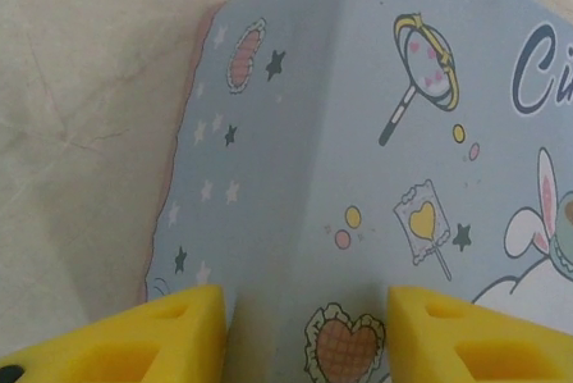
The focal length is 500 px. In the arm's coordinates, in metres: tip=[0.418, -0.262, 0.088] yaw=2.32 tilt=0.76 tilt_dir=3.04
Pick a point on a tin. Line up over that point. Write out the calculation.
Tin: pixel (475, 146)
Spot straight below the gripper: (305, 312)
Error right in the image ≈ 0.039 m
Error up in the image ≈ 0.030 m
Image right, in the arm's axes = (cos(yaw), sin(yaw)) = (cos(2.32), sin(2.32)) = (-0.681, 0.732)
Image up, in the arm's axes = (-sin(yaw), cos(yaw)) = (-0.732, -0.681)
Move = error right × image right + error up × image up = 0.039 × (-0.681, 0.732) + 0.030 × (-0.732, -0.681) = (-0.049, 0.008) m
Target = tip + move = (0.418, -0.262) + (-0.049, 0.008) = (0.369, -0.254) m
Length of the move = √((-0.049)² + 0.008²) = 0.050 m
Lined up to begin with (within 0.02 m)? 0.050 ≥ 0.02, so no
